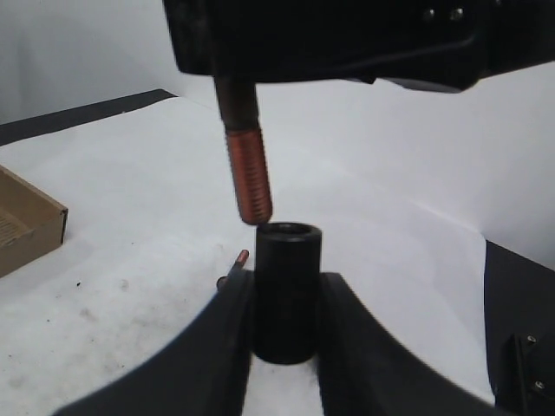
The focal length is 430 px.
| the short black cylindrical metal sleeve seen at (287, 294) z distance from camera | 11.2 cm |
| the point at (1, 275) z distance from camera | 35.1 cm |
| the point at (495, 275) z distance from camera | 58.3 cm |
